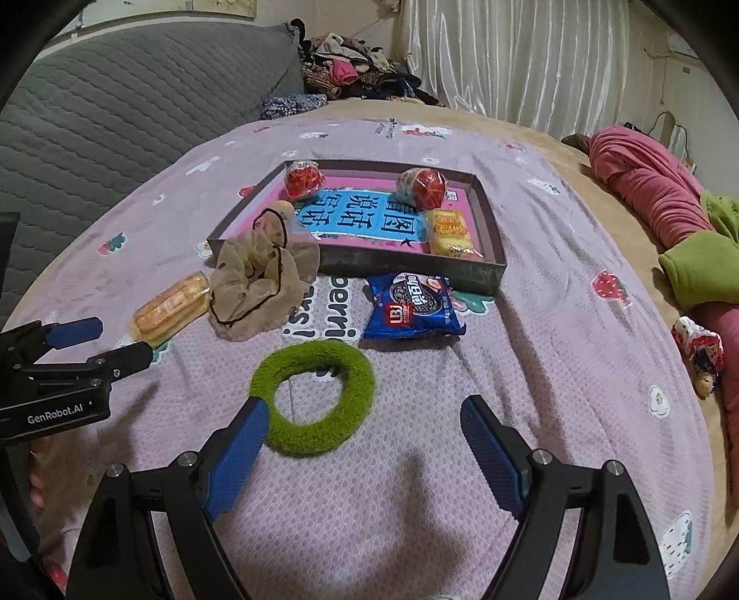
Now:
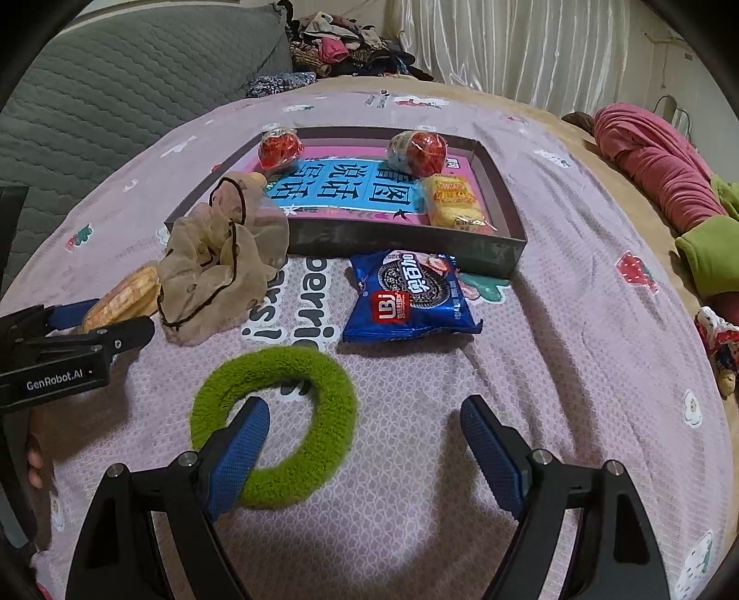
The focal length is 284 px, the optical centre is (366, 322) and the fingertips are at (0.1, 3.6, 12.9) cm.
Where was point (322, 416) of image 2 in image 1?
[352, 386]
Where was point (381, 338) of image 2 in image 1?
[392, 336]
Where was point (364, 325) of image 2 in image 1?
[379, 327]
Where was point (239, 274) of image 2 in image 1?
[282, 287]
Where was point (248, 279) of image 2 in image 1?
[289, 291]
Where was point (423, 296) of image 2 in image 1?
[422, 307]
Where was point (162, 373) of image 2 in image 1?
[214, 361]
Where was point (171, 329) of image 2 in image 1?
[224, 326]
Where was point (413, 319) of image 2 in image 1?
[415, 323]
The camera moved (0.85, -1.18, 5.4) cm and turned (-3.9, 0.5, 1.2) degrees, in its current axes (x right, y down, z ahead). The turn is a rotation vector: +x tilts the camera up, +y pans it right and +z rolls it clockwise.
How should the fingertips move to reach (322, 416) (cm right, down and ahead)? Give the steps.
Match in image 1: (352, 386)
Lens distortion: small
With the camera's turn undone = (352, 386) rotated by (3.9, -0.5, -1.2) degrees = (351, 366)
Disparity in y = 366 - 416 = -50 px
Pixels from centre = 366 - 322 = 44 px
Depth = (focal length * move down - pixels from centre * move ahead) / disparity = (284 * (-1.18) - 44 * 5.4) / (-50) = (-335.12 - 237.6) / (-50) = -572.72 / (-50) = 11.5 cm
Right of the camera ≈ -1.9 cm
Down from the camera ≈ 4.0 cm
From the fingertips = (right, down, depth) - fingertips = (-1.9, 4.0, 11.5) - (0.1, 3.6, 12.9) = (-2.0, 0.4, -1.4) cm
If I closed now, would that point be between the fingertips? yes
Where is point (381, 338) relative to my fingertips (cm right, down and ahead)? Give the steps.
Match in image 1: (392, 336)
Lens distortion: small
With the camera's turn undone = (392, 336) rotated by (3.9, -0.5, -1.2) degrees = (390, 316)
Disparity in y = 316 - 338 = -22 px
Pixels from centre = 316 - 322 = -6 px
Depth = (focal length * move down - pixels from centre * move ahead) / disparity = (284 * (-1.18) - (-6) * 5.4) / (-22) = (-335.12 - (-32.4)) / (-22) = -302.72 / (-22) = 13.8 cm
Right of the camera = (x - centre x) * depth / focal length = (381 - 366) * 13.8 / 284 = 0.7 cm
Down from the camera = (y - centre y) * depth / focal length = (338 - 322) * 13.8 / 284 = 0.8 cm
From the fingertips = (right, down, depth) - fingertips = (0.7, 0.8, 13.8) - (0.1, 3.6, 12.9) = (0.6, -2.8, 0.9) cm
If I closed now, would that point be between the fingertips? no
